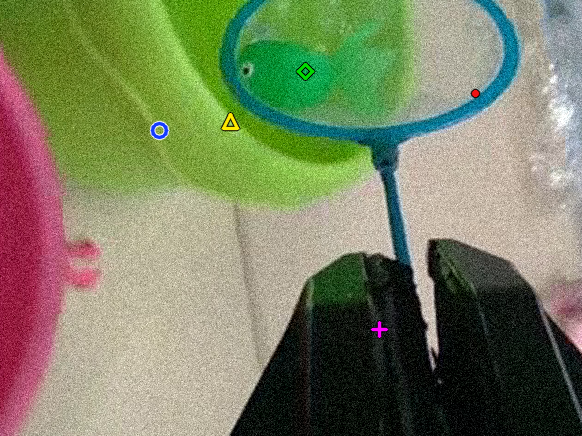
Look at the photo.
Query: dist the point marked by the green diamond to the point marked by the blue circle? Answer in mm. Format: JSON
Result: {"value_mm": 40}
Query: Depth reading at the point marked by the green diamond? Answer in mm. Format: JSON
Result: {"value_mm": 186}
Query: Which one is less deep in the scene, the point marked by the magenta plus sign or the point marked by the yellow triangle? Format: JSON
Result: {"value": "point marked by the magenta plus sign"}
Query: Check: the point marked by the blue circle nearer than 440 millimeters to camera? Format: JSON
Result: {"value": true}
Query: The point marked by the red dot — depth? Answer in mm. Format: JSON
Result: {"value_mm": 176}
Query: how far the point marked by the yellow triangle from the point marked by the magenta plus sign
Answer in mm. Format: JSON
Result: {"value_mm": 111}
